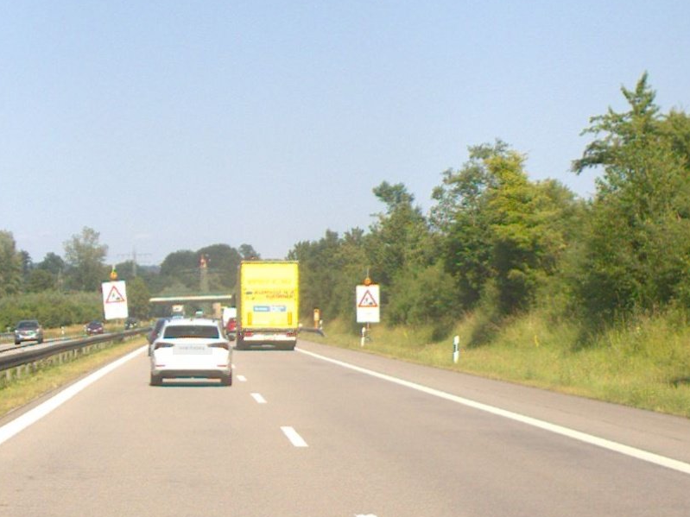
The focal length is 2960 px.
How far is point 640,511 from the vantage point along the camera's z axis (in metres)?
22.8

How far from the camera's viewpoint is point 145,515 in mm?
21733

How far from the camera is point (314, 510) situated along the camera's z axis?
22.3 meters

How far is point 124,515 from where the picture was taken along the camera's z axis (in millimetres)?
21747

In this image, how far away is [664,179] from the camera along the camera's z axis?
261 ft

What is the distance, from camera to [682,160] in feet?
260

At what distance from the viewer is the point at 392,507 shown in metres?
22.8

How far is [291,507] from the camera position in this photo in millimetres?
23197

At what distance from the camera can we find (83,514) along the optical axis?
21652 millimetres
